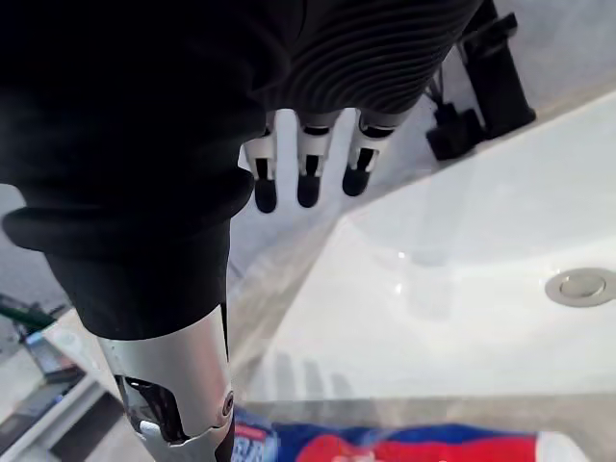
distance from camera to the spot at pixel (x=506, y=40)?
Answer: Somewhere near 31.0 centimeters.
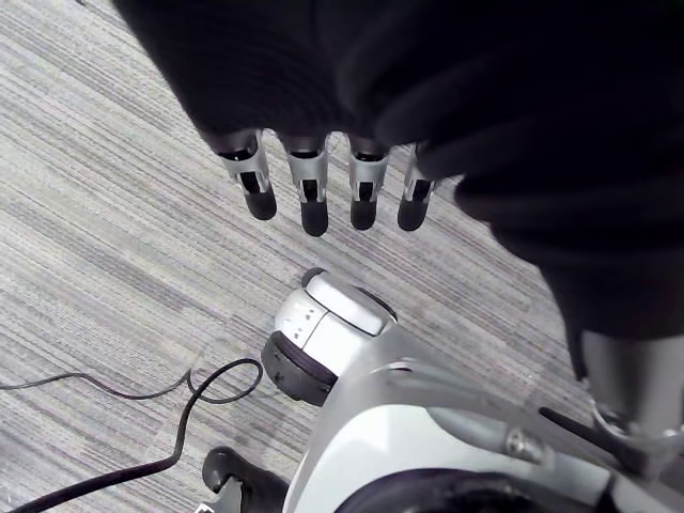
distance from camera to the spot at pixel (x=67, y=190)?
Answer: Somewhere near 56.7 centimeters.
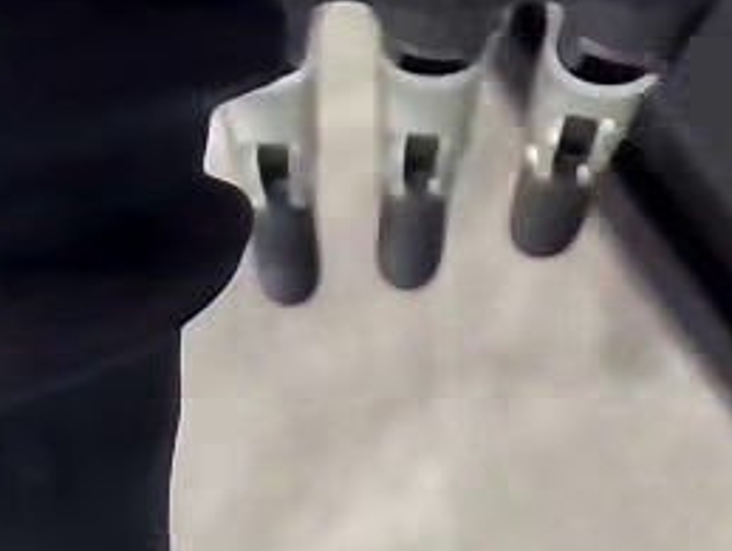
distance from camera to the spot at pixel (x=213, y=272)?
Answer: Somewhere near 6.3 centimeters.
